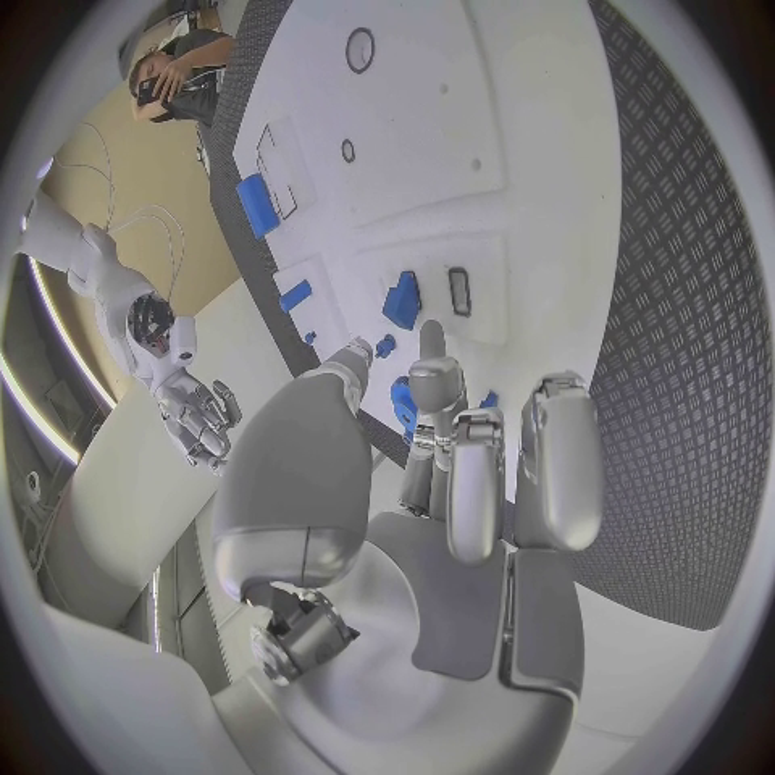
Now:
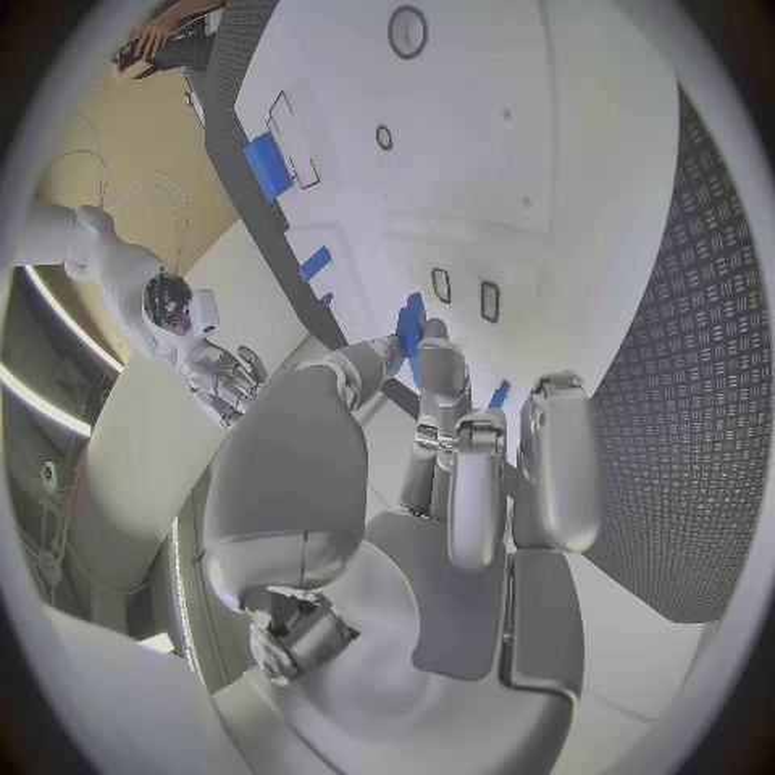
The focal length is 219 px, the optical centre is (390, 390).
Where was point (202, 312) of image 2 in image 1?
[181, 337]
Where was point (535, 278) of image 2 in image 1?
[501, 248]
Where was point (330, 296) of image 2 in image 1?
[313, 335]
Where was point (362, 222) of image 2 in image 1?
[336, 244]
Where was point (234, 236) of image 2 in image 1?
[233, 291]
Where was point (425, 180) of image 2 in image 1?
[385, 180]
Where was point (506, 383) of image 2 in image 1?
[492, 394]
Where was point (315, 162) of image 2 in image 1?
[293, 188]
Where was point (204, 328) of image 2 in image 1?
[181, 353]
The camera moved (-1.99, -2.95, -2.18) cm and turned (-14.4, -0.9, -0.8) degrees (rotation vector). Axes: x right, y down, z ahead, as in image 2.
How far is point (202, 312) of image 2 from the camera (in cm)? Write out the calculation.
Match in image 1: (181, 337)
Lens distortion: too large to triangulate
Depth ≈ 21.5 cm
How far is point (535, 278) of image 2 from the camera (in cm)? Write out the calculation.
Match in image 1: (501, 248)
Lens distortion: too large to triangulate
Depth ≈ 9.7 cm
